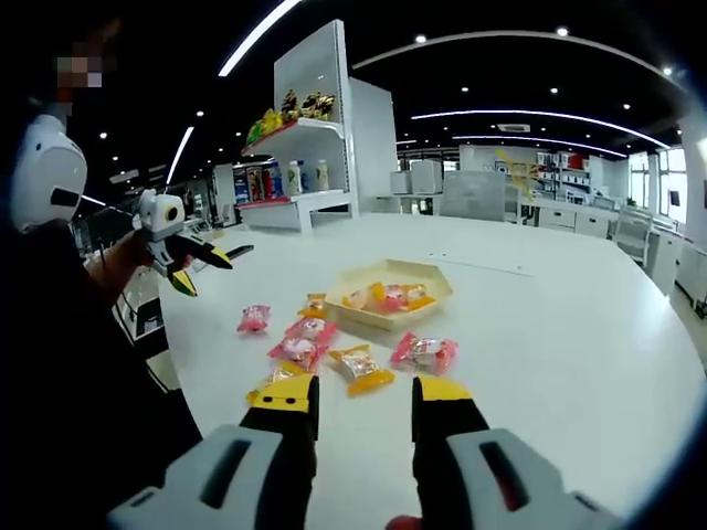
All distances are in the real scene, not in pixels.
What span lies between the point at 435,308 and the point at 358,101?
3.249 m

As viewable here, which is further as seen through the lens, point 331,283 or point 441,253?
point 441,253

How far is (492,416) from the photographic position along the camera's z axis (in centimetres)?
15.8

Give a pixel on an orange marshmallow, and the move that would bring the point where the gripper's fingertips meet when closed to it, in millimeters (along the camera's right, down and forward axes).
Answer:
(362, 368), offset (-12, 51, 99)

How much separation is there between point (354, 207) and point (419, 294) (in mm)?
991

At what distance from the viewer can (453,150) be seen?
5.619m

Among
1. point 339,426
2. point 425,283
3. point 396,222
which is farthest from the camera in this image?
point 396,222

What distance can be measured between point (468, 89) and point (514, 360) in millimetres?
4678

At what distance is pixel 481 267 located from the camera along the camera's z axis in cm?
48.5

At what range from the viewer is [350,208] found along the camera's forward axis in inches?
49.57

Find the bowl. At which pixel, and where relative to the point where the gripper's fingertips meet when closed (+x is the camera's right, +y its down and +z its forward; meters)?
(431, 298), offset (0.090, -0.007, 0.210)

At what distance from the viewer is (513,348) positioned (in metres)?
0.237

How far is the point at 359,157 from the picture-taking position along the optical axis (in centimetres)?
279.0

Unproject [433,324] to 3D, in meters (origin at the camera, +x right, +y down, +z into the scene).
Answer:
(0.099, 0.082, 0.315)

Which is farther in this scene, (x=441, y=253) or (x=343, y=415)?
(x=441, y=253)

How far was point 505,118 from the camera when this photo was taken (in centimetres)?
431.4

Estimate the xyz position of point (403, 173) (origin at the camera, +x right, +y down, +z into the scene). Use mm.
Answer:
(483, -1112, 2632)

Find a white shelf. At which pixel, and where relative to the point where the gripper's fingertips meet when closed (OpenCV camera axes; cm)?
[304,144], offset (-36.7, -79.0, 110.8)

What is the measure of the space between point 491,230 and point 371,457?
87.3 centimetres

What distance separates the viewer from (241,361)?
260mm
